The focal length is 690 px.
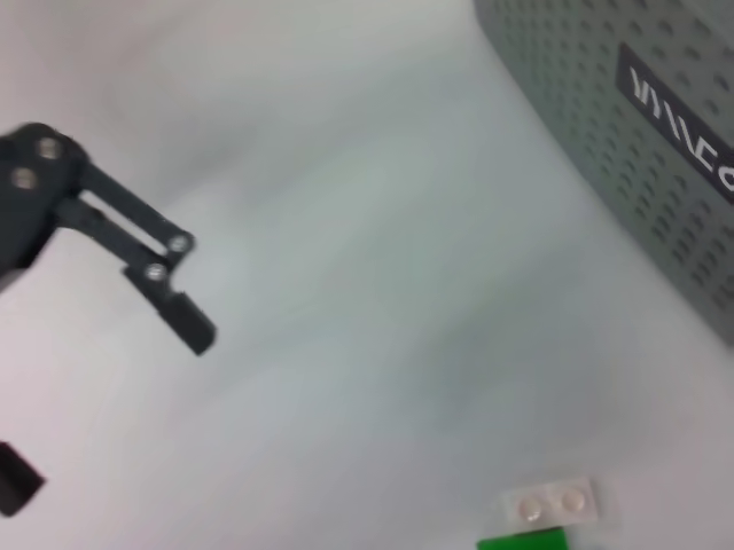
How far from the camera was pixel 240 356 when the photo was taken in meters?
0.313

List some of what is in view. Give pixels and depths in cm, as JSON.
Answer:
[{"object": "white block", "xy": [551, 504], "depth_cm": 25.8}]

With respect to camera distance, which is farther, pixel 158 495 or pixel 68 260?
pixel 68 260

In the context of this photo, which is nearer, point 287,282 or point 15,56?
point 287,282

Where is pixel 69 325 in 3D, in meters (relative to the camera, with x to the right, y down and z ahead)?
(-0.147, 0.022, 0.338)

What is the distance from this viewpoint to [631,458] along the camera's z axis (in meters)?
0.263

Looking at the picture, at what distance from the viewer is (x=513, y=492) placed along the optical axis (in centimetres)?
26.2

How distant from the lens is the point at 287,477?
0.953ft

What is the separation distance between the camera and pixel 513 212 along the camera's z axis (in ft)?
0.998

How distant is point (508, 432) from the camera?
0.904 feet

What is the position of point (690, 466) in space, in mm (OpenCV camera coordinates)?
(116, 69, 257)

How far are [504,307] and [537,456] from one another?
0.061m

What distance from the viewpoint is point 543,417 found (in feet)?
0.900

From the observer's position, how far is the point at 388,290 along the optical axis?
12.06 inches

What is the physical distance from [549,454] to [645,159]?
0.388 ft

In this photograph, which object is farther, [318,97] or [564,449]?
[318,97]

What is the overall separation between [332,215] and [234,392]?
92 millimetres

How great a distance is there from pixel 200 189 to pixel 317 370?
11.3cm
